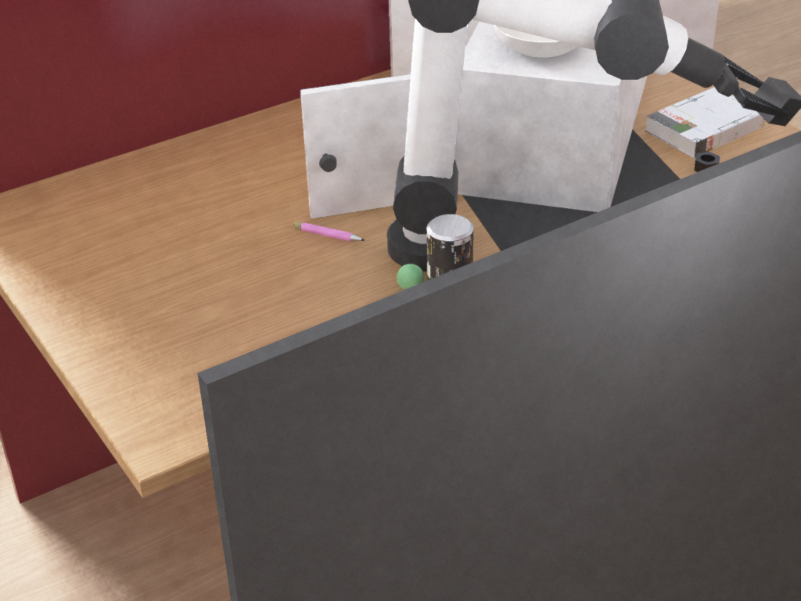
The block @ 780,99 sits 6.1 feet from the camera.
The camera depth at the book @ 702,122 is 7.6 feet.
Checking the ball @ 410,276 against the spot at pixel 172,37, the one with less depth is the ball @ 410,276.
Along the camera's viewing axis, the nut @ 705,160 is 7.4 feet out.
A string stretched from the nut @ 705,160 to the spot at pixel 530,161 would measure 1.1 feet.
The depth gap between the spot at pixel 125,303 and the farther spot at pixel 172,123 is 1.2 feet.
Between the spot at pixel 298,200 and the spot at pixel 418,495, the nearer to the camera turns out to be the spot at pixel 418,495.
From the lens, the spot at pixel 530,161 is about 7.0 feet away.
